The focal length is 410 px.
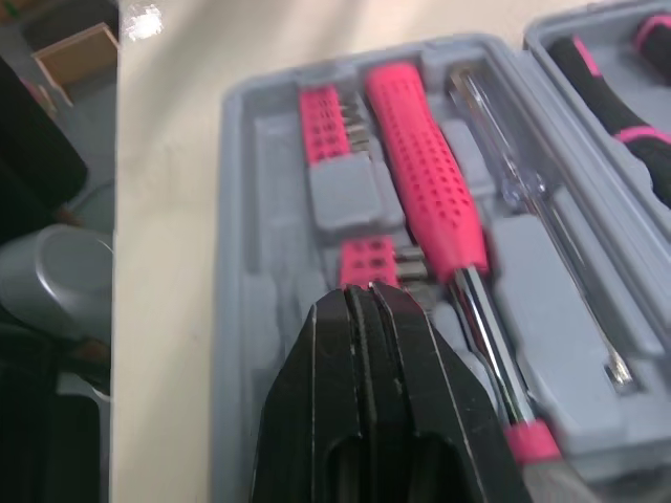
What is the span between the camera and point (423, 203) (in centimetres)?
13.1

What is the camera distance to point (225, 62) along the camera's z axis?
8.91 inches

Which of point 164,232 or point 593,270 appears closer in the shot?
point 593,270

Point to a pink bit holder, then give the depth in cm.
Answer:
(368, 258), 12.4 cm

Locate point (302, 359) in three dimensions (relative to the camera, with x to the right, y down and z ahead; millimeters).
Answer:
(-6, 17, 67)

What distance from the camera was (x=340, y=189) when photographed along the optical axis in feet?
0.460

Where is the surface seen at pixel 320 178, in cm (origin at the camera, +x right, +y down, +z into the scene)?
(-0.6, -2.6, 14.3)

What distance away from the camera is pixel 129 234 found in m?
0.165

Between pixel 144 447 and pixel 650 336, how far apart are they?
141 mm

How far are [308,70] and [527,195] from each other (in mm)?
104

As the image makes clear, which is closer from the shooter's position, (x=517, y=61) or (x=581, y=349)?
(x=581, y=349)

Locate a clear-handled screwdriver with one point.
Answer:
(523, 200)

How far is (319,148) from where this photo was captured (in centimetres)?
15.5

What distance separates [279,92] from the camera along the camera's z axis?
0.180m

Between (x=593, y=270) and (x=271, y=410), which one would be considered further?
(x=593, y=270)

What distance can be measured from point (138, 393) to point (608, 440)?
0.423 ft

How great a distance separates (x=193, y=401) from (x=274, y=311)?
0.037 m

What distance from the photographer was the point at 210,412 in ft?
0.394

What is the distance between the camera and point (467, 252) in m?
0.120
